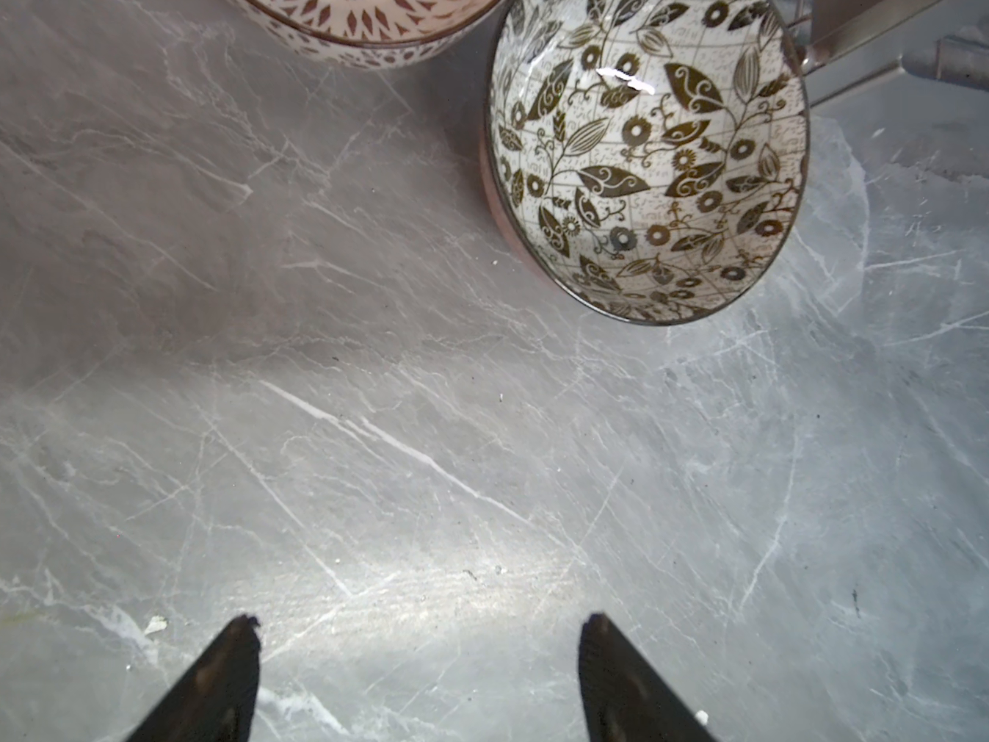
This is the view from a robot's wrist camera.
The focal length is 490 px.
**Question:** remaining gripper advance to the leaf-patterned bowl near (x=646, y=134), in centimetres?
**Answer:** Roughly 16.0 centimetres ahead of the tips.

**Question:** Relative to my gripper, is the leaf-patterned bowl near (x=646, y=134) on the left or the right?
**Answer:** Hmm, right.

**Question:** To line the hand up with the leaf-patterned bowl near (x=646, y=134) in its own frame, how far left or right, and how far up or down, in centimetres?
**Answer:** Move 9.3 centimetres right and 7.5 centimetres up.

